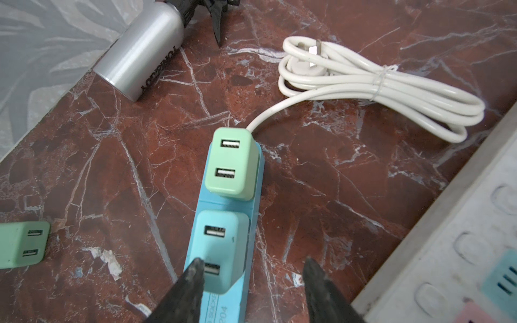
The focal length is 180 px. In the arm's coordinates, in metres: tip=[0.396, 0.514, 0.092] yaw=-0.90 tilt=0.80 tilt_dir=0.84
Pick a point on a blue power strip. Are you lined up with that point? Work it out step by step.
Blue power strip: at (223, 305)
Where the gripper would land if lowered straight down: (263, 249)
Offset right in the picture ~ -0.027 m
Offset up in the picture ~ -0.032 m
Picture right, in the arm's axes = (cos(yaw), sin(yaw)) = (cos(-0.90), sin(-0.90)) = (0.622, -0.783)
Picture up, in the arm's axes = (-sin(yaw), cos(yaw)) = (0.783, 0.622)
Move = offset right * picture right + offset up * picture up = -0.027 * (0.622, -0.783) + (-0.032) * (0.783, 0.622) = (-0.042, 0.001) m
New position = tip + move = (0.396, 0.514) + (-0.042, 0.001) = (0.354, 0.515) m
Length of the move = sqrt((-0.042)**2 + 0.001**2) = 0.042 m
Lined up (within 0.02 m)? 0.042 >= 0.02, so no
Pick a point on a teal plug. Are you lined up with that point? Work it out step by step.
Teal plug: at (221, 245)
Where the gripper would land if lowered straight down: (263, 249)
Offset right in the picture ~ -0.017 m
Offset up in the picture ~ 0.009 m
Picture right, in the arm's axes = (cos(yaw), sin(yaw)) = (cos(-0.90), sin(-0.90)) = (0.622, -0.783)
Picture up, in the arm's axes = (-sin(yaw), cos(yaw)) = (0.783, 0.622)
Move = offset right * picture right + offset up * picture up = -0.017 * (0.622, -0.783) + 0.009 * (0.783, 0.622) = (-0.004, 0.019) m
New position = tip + move = (0.396, 0.514) + (-0.004, 0.019) = (0.392, 0.533) m
Length of the move = sqrt((-0.004)**2 + 0.019**2) = 0.019 m
Lined up (within 0.02 m)? 0.019 < 0.02, so yes
